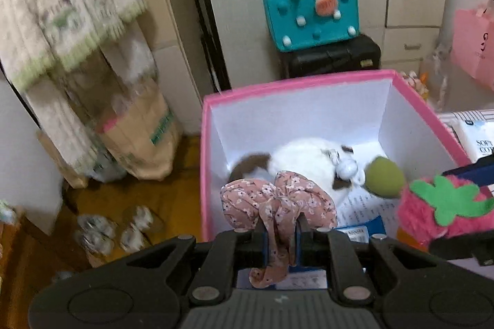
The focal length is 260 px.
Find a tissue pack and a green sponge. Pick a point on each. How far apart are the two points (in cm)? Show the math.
Tissue pack: pixel (480, 136), depth ≈ 29.6 cm
Green sponge: pixel (385, 180), depth ≈ 26.2 cm
Gap in the image plane ≈ 19.3 cm
Depth gap = 29.6 - 26.2 = 3.4 cm
Distance = √(gap in the image plane² + depth gap²) = √(19.3² + 3.4²) = 19.6 cm
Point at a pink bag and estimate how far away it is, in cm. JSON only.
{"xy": [483, 49], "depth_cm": 68.3}
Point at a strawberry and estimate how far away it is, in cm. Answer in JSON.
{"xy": [445, 218], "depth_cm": 11.5}
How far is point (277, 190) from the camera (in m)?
0.155
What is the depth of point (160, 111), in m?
0.959
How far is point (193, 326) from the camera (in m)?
0.047
